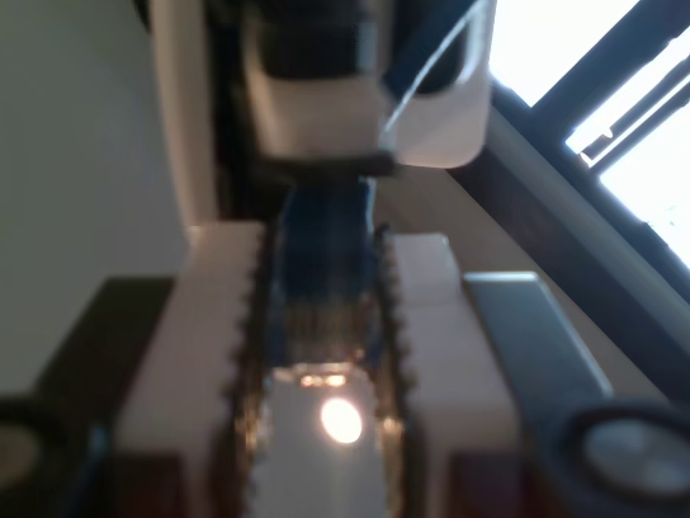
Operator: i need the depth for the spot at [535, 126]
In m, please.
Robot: 2.314 m
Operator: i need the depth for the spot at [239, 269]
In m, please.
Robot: 0.089 m
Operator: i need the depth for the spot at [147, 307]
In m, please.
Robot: 0.083 m
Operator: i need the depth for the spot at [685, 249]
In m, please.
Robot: 2.331 m
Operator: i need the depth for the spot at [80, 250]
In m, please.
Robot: 1.415 m
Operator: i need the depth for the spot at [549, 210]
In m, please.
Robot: 2.143 m
